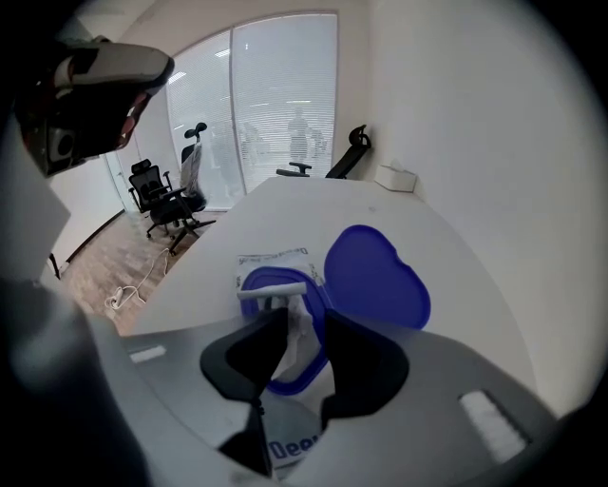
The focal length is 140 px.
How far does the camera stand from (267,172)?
1513 millimetres

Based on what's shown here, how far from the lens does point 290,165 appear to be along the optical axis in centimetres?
139.3

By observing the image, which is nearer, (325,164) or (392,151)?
(392,151)

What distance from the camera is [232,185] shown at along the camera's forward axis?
163.4 centimetres

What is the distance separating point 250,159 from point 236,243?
1599 mm

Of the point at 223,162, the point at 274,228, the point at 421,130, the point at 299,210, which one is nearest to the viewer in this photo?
the point at 274,228

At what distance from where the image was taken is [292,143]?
4.260ft

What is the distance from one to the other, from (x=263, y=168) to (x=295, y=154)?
0.405 meters

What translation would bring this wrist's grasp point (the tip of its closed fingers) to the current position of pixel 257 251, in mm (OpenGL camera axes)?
(-70, 35, -105)

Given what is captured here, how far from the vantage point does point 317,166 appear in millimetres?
1427

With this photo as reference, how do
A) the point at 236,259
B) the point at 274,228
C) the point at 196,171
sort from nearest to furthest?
1. the point at 236,259
2. the point at 274,228
3. the point at 196,171

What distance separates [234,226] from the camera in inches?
10.45

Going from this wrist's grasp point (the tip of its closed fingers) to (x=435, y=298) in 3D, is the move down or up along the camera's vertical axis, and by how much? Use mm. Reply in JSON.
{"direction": "down", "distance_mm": 25}

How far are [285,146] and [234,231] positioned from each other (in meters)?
1.435

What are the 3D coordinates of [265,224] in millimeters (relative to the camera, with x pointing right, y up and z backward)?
(-84, 31, -274)

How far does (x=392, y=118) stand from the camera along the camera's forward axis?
56.5 centimetres

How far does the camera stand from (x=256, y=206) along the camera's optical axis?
1.103ft

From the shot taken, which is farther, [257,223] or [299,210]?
[299,210]

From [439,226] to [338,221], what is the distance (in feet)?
0.892

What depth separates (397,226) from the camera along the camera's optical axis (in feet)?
0.921

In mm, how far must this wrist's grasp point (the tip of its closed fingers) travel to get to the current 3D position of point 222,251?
169

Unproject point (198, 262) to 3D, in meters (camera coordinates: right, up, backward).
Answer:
(-0.170, -0.035, -0.187)

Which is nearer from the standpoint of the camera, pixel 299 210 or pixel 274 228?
pixel 274 228

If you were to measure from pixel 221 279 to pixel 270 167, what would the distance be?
1.596m

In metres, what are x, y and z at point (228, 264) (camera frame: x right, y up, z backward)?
(-0.114, -0.036, -0.187)

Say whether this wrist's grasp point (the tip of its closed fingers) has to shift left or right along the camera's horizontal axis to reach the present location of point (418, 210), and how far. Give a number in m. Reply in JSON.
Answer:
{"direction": "right", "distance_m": 0.330}

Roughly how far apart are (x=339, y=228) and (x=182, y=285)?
0.269 metres
